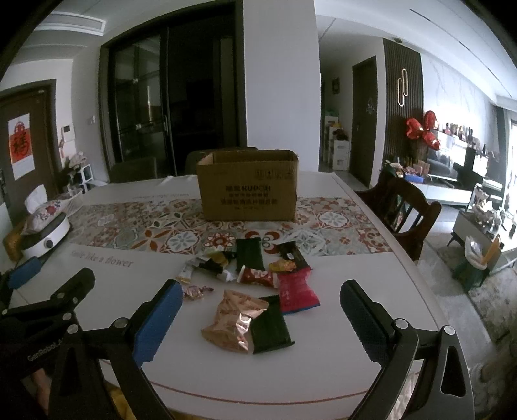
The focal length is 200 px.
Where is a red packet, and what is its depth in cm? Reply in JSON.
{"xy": [296, 290], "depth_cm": 27.1}
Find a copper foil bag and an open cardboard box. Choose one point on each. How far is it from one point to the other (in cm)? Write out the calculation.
Copper foil bag: at (234, 320), depth ≈ 21.6 cm
Open cardboard box: at (247, 187), depth ≈ 44.0 cm
Gap across the image ≈ 19.4 cm
Depth gap = 44.0 - 21.6 = 22.4 cm
Distance = √(gap across the image² + depth gap²) = √(19.4² + 22.4²) = 29.6 cm
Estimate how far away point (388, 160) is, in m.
2.180
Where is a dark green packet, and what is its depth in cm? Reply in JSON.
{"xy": [269, 326], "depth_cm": 23.3}
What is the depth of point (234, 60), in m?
1.202
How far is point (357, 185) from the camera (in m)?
2.850
